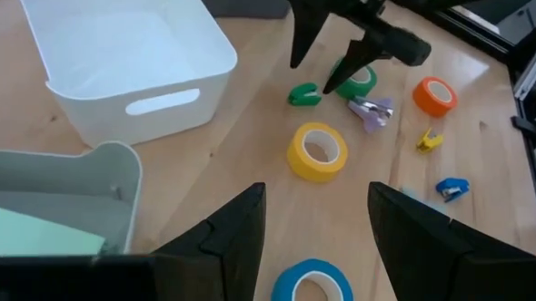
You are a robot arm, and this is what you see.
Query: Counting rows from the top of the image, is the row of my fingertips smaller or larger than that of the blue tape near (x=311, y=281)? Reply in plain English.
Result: The row number is smaller for the fingertips.
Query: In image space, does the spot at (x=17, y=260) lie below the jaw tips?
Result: Yes.
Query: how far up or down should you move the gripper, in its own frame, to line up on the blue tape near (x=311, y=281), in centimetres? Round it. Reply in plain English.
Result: The up/down move of the end effector in its own frame that lines it up with the blue tape near (x=311, y=281) is 14 cm down.
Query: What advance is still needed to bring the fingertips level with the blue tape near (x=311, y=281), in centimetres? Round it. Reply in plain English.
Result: Moving straight along its axis, the tool tip reaches the level of the blue tape near (x=311, y=281) after 10 cm.
